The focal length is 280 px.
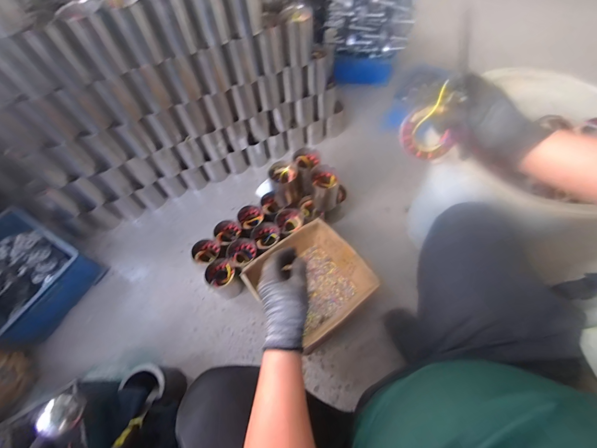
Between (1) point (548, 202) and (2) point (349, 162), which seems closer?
(1) point (548, 202)

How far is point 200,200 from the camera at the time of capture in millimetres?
1169

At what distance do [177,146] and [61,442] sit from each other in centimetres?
80.5

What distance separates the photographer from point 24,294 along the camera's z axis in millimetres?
862

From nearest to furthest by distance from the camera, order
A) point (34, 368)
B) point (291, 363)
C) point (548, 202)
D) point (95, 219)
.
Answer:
1. point (291, 363)
2. point (548, 202)
3. point (34, 368)
4. point (95, 219)

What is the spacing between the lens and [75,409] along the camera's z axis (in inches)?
8.61

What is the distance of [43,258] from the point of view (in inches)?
36.40

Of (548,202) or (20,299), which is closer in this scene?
(548,202)

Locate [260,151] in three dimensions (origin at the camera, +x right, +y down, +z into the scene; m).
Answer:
(-0.159, -0.297, 1.144)

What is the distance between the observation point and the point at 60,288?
0.877 metres

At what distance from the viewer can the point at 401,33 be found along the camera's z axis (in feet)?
4.022

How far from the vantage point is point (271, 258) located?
47.4 centimetres

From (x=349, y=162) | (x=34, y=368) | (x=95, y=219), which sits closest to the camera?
(x=34, y=368)

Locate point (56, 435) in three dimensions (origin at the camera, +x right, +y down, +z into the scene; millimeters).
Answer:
(-179, 156, 205)

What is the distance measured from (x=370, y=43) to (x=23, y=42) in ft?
3.916

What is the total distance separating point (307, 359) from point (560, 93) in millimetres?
965

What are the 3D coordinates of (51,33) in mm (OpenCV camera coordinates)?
(-528, -406, 592)

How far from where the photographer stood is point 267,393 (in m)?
0.365

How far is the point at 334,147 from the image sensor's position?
122.8 cm

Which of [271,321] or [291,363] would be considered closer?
[291,363]

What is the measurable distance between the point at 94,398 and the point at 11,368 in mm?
419

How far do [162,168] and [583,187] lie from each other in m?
1.080

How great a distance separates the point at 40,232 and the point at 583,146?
1324 millimetres
